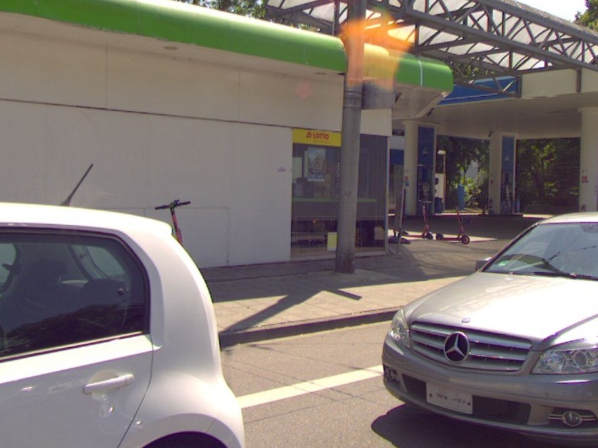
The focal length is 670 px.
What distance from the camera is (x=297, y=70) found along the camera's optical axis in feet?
39.5

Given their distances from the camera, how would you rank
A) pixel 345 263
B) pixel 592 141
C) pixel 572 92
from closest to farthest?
pixel 345 263
pixel 572 92
pixel 592 141

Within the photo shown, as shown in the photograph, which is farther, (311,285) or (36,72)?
(311,285)

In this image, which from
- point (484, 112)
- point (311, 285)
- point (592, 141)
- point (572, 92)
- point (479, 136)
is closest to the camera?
point (311, 285)

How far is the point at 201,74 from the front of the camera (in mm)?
10847

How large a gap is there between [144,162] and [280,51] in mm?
2690

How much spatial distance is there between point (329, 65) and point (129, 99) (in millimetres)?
3345

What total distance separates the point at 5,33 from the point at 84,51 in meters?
1.13

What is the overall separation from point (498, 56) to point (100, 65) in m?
16.9

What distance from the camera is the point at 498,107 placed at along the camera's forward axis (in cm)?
2825

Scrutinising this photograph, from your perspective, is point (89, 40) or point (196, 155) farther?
point (196, 155)

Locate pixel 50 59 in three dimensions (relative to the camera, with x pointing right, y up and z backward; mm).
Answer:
(-3484, 2220, -9181)

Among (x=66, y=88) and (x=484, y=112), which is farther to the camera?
(x=484, y=112)

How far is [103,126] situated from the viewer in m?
9.81

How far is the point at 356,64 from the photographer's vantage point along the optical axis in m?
11.4

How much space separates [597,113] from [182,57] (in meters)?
21.0

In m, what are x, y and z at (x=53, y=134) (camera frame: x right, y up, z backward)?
(-3.48, 1.22, -9.30)

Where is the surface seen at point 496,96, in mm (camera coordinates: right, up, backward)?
(7331, 4581, -25134)

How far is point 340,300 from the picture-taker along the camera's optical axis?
931 centimetres

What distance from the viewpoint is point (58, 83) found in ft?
30.4

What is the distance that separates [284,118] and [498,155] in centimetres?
2885

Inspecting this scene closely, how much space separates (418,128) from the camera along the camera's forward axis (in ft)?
109

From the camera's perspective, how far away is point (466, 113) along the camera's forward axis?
30346mm
